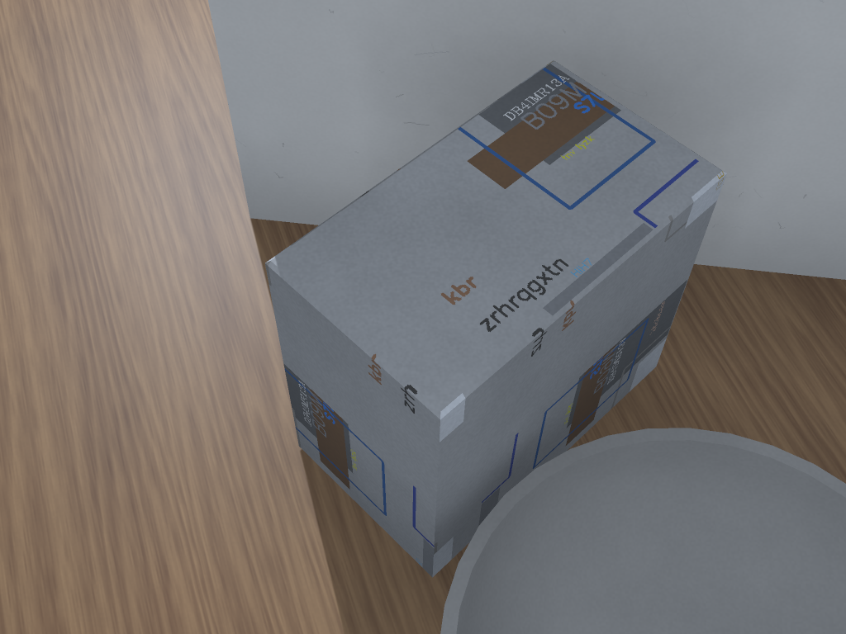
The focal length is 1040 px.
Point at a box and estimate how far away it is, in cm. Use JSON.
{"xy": [487, 304], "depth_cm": 18.7}
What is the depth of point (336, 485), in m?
0.25
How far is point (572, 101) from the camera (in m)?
0.22
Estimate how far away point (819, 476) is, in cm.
21.8
